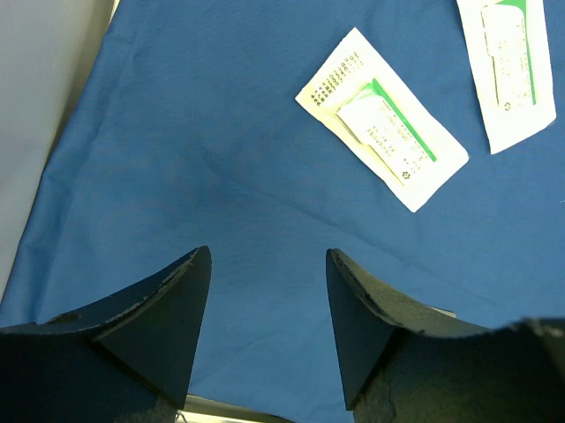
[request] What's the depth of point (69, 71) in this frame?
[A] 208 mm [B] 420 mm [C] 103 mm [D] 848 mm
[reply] [A] 208 mm
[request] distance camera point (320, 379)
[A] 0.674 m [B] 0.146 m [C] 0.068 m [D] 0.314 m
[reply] [D] 0.314 m
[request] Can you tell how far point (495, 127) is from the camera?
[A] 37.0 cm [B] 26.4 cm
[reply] [B] 26.4 cm
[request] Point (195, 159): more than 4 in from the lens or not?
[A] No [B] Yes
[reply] [B] Yes
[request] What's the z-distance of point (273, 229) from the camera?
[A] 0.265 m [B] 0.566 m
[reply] [A] 0.265 m
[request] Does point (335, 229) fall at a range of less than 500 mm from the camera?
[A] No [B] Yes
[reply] [B] Yes
